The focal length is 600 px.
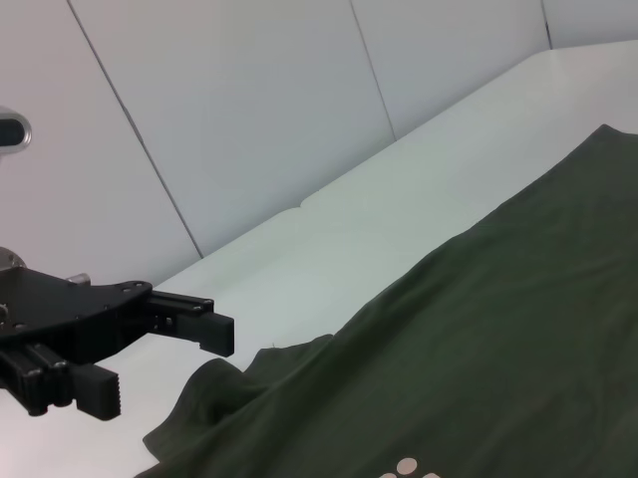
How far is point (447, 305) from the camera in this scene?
1.727 feet

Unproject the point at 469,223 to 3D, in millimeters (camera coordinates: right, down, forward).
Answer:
(156, -19, 654)

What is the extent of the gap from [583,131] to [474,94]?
34.4 cm

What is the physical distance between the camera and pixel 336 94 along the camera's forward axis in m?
0.950

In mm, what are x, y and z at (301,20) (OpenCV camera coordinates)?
(-34, -325, 891)

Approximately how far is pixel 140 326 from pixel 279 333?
0.940ft

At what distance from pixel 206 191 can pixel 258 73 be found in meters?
0.187

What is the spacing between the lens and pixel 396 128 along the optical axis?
102.7cm

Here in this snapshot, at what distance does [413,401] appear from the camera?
43.7 cm

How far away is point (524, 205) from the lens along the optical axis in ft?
2.064

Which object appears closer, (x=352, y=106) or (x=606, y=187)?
(x=606, y=187)

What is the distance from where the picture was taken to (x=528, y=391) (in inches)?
15.95

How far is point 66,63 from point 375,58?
0.464 m

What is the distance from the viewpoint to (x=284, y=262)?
0.748 meters

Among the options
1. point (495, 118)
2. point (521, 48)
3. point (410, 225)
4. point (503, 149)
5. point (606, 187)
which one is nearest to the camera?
point (606, 187)

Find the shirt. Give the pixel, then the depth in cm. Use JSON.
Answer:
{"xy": [478, 350], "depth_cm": 46.0}

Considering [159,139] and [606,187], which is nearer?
[606,187]

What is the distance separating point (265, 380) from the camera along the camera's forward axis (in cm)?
53.2
